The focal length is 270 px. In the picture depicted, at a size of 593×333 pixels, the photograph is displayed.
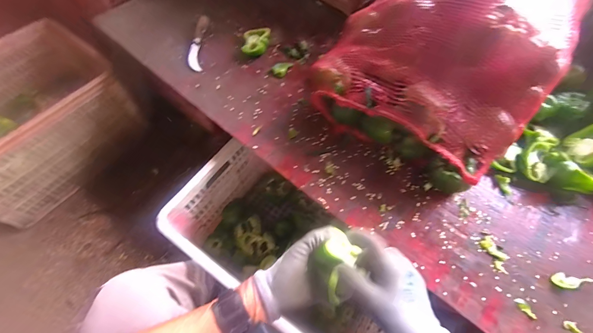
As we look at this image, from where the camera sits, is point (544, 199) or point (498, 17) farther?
point (544, 199)

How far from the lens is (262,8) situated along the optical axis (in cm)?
89.2

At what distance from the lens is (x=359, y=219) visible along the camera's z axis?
1.704 feet

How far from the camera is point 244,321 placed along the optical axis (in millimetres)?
320

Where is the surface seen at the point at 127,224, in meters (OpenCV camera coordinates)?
(-0.567, 0.193, 0.905)

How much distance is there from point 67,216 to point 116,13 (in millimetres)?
713

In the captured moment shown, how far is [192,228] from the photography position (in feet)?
2.387

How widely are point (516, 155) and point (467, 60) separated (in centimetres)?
26.9

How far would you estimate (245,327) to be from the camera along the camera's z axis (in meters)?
0.316

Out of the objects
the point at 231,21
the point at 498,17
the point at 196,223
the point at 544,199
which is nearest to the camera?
the point at 498,17

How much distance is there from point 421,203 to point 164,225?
53.2 centimetres

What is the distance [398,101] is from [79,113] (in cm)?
95.4

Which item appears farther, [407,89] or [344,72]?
[344,72]

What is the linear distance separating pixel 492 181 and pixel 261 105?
0.547m

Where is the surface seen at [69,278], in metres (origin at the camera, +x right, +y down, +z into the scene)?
(-0.721, 0.357, 0.856)

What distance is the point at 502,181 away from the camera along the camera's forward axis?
22.21 inches

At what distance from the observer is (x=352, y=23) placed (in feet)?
1.809

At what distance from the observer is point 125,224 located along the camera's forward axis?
909mm

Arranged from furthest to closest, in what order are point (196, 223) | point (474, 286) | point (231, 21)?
point (231, 21) → point (196, 223) → point (474, 286)

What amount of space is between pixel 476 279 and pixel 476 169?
0.198 m

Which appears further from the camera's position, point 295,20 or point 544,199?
point 295,20

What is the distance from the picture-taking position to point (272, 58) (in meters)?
0.719

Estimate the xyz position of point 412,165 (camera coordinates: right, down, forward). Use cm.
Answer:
(25.2, -0.1, 58.6)
